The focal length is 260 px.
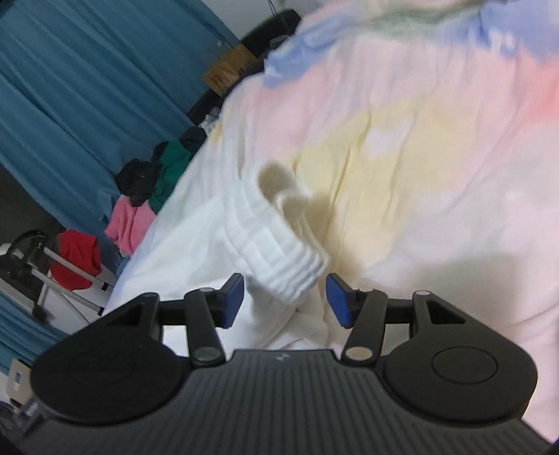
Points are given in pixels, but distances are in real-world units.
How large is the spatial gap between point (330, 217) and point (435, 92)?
0.19 m

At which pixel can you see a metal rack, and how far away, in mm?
(76, 266), 1016 mm

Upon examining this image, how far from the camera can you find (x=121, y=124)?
1.23 m

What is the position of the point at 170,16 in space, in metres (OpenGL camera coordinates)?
(-0.704, 1.269, -1.127)

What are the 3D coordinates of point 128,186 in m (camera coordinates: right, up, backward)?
(-0.861, 0.195, -1.248)

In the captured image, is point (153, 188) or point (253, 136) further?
point (153, 188)

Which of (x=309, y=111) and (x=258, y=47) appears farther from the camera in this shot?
(x=258, y=47)

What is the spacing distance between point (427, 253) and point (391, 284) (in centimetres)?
3.5

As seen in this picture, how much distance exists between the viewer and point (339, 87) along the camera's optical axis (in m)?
0.35

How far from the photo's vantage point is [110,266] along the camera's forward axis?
122.1 centimetres

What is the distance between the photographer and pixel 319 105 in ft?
1.19

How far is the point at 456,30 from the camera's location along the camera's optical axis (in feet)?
0.80

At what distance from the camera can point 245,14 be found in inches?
46.79

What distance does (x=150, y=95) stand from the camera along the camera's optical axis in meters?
1.26

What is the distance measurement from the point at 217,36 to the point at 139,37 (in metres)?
0.51

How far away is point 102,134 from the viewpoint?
118.6cm

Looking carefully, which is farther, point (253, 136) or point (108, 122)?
point (108, 122)

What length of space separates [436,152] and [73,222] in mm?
1686
